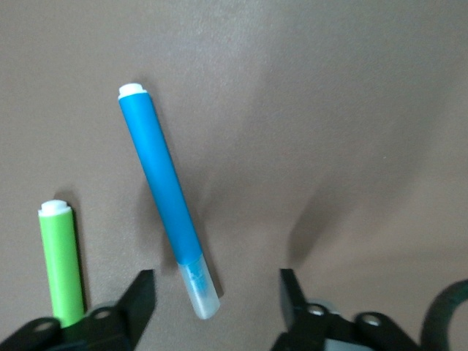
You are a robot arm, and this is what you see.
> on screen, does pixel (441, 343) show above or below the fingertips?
below
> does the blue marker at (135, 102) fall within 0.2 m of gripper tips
yes
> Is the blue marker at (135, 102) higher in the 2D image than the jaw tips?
yes
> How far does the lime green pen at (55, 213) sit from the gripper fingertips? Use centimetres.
9.4 cm
